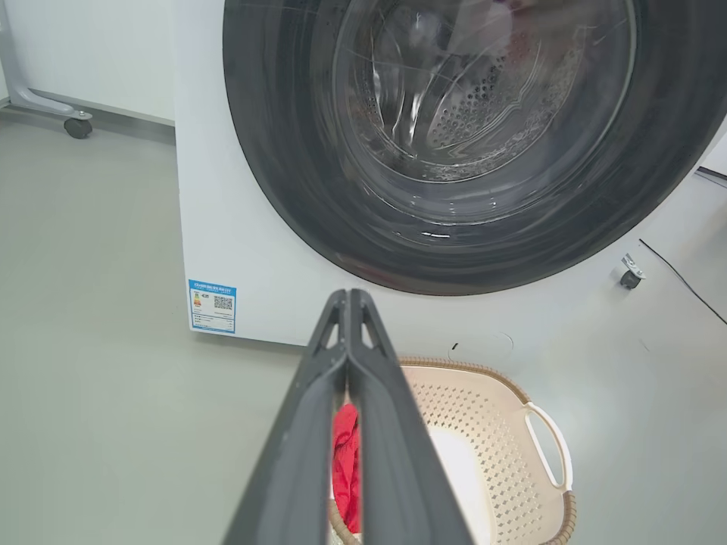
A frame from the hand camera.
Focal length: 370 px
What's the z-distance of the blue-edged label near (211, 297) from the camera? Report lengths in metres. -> around 0.552 metres
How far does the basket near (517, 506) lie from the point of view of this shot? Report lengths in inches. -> around 18.6 inches
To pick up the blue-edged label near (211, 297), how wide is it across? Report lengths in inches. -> around 2.7 inches
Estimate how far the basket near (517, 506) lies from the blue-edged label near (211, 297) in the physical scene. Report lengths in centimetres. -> around 51.0 centimetres
